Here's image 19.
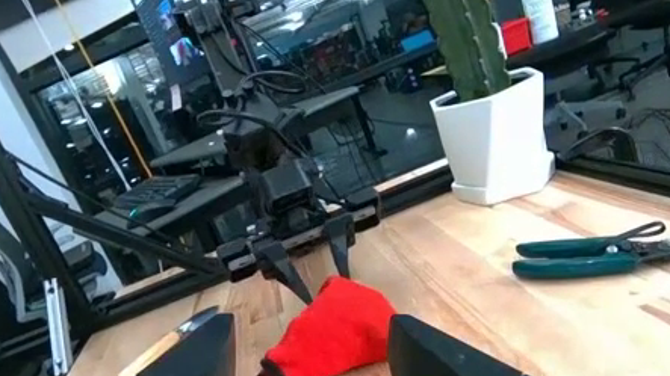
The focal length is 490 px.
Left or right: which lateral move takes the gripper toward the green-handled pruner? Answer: Right
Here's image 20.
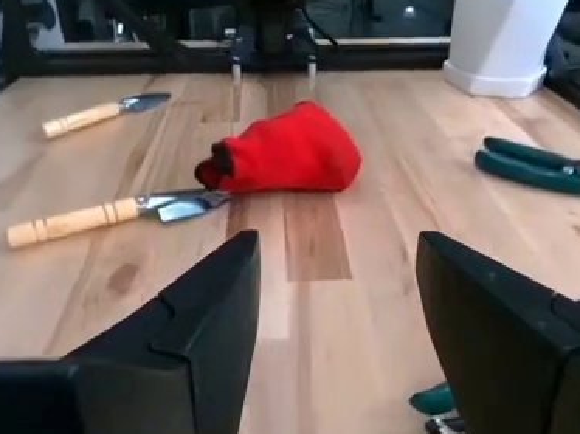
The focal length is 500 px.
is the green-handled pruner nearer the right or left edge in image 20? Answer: Right
